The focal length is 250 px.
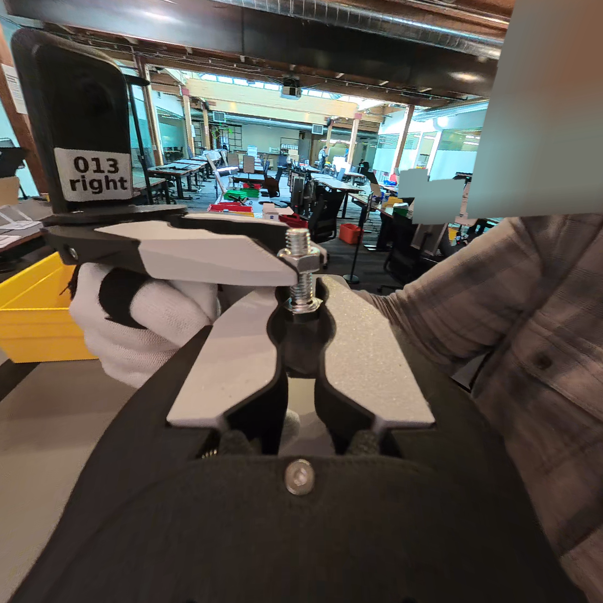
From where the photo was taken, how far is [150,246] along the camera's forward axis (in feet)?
0.32

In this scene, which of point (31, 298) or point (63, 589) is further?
point (31, 298)

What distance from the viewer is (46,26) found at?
4058 millimetres

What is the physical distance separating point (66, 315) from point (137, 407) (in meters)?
0.38

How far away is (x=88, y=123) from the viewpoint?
0.466ft

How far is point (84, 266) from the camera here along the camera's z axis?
0.451ft

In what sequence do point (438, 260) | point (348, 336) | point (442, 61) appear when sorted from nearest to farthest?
point (348, 336), point (438, 260), point (442, 61)

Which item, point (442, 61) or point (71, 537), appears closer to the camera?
point (71, 537)

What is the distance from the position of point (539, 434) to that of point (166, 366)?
0.959ft

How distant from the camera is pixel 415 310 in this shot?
31.6cm

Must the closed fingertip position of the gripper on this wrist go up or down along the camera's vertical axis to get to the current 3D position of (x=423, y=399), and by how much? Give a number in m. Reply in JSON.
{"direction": "down", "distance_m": 0.037}

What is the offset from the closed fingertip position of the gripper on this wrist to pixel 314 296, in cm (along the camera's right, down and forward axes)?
(0.6, 0.8, -2.9)

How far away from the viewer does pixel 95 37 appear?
4564 millimetres

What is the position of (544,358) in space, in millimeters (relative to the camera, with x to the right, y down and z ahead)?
(218, 51, 227)

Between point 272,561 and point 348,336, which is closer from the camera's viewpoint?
point 272,561

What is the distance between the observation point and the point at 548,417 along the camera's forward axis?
0.686 ft

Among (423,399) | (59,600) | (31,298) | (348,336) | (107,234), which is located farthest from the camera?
(31,298)

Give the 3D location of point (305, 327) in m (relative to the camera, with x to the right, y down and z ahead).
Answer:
(0.004, 0.026, 0.255)

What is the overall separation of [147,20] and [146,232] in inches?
178.51

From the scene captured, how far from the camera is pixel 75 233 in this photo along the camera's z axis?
113 mm

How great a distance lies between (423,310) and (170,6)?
14.741 feet

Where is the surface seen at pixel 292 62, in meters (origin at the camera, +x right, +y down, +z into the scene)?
(-0.113, -3.123, 3.308)

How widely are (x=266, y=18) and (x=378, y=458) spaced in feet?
14.89

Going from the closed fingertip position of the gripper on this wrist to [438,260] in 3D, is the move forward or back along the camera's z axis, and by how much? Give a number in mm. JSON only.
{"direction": "forward", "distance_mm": 2074}

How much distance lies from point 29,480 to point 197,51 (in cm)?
703.7

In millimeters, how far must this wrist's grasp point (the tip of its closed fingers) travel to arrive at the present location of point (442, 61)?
5089

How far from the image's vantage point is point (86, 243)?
0.10 meters
